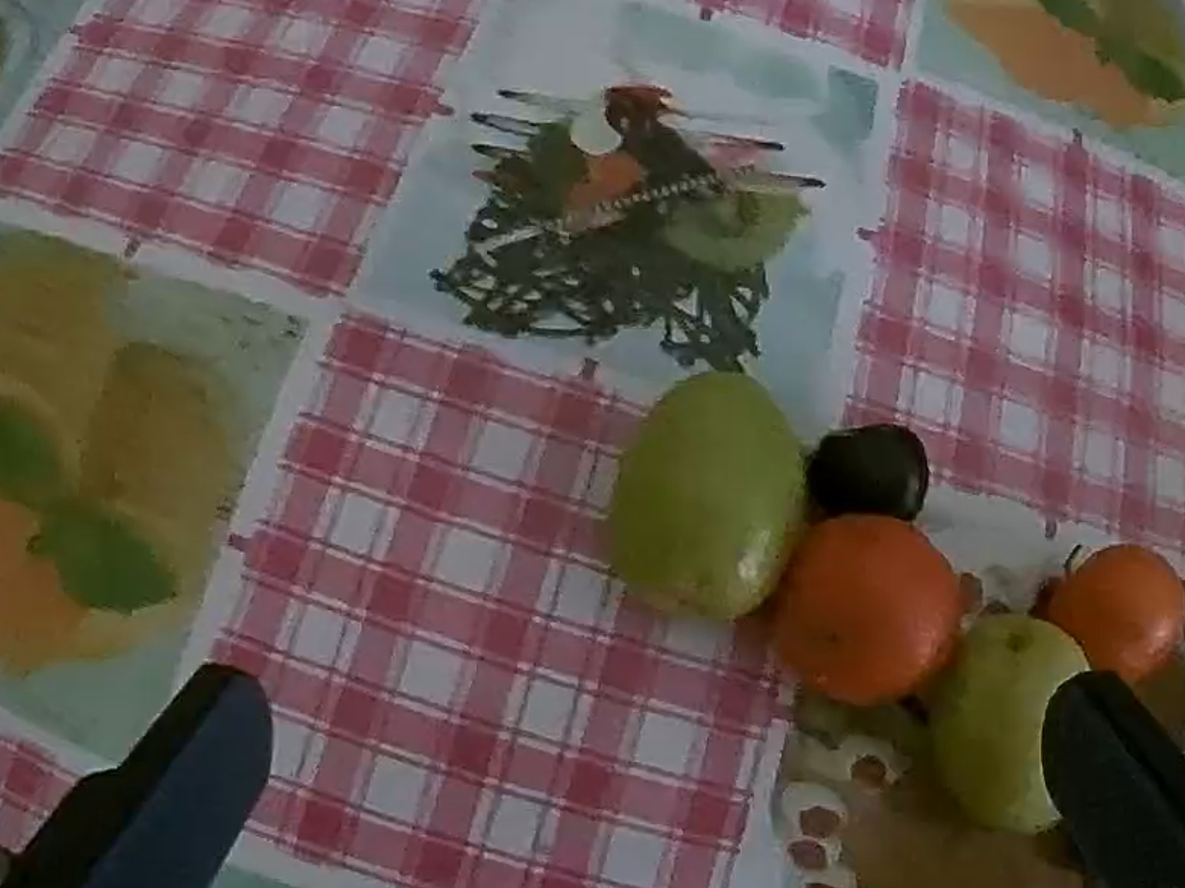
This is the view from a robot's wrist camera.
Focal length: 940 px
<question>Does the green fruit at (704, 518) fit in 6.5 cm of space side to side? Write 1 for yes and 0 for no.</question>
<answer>1</answer>
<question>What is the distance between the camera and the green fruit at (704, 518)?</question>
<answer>17.6 cm</answer>
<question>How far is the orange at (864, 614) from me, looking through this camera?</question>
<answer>17.4 cm</answer>
